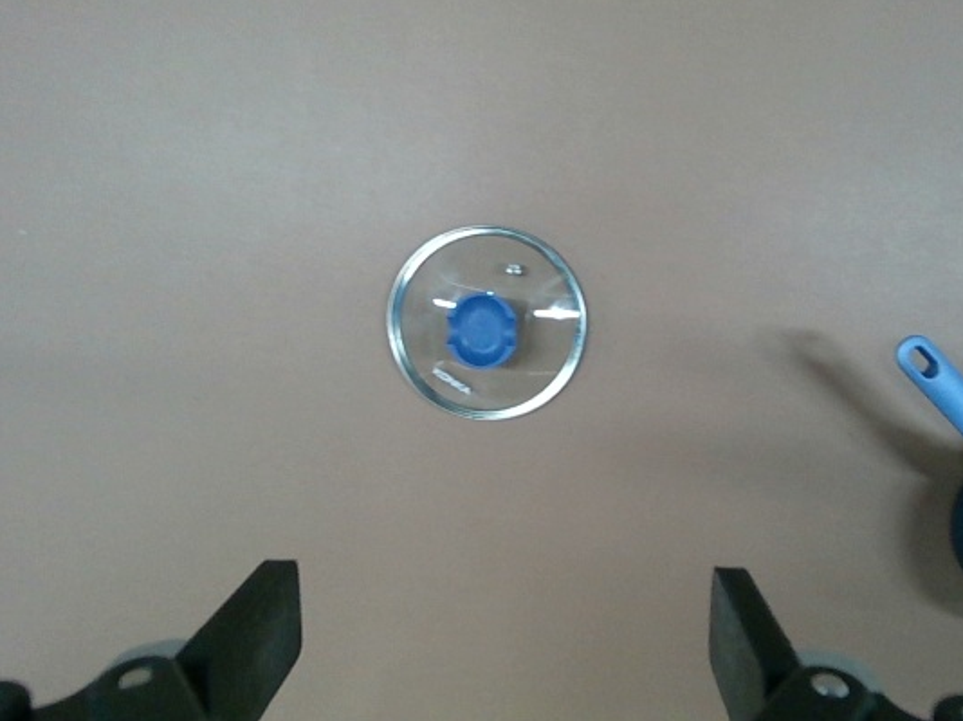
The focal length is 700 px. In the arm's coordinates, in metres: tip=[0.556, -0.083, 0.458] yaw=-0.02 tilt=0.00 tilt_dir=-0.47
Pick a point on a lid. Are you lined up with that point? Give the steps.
Lid: pixel (486, 319)
Where the gripper would land: (537, 366)
Error right in the picture: about -0.039 m
Error up in the picture: about 0.045 m
Picture right, in the arm's axes = (cos(yaw), sin(yaw)) = (cos(-0.02), sin(-0.02)) = (1.000, -0.020)
Picture up, in the arm's axes = (-sin(yaw), cos(yaw)) = (0.020, 1.000)
Move = error right * picture right + error up * picture up = -0.039 * (1.000, -0.020) + 0.045 * (0.020, 1.000) = (-0.038, 0.046) m
New position = tip + move = (0.556, -0.083) + (-0.038, 0.046) = (0.518, -0.037) m
Distance to move = sqrt((-0.038)^2 + 0.046^2) = 0.060 m
Lined up (within 0.02 m)? 0.060 >= 0.02, so no
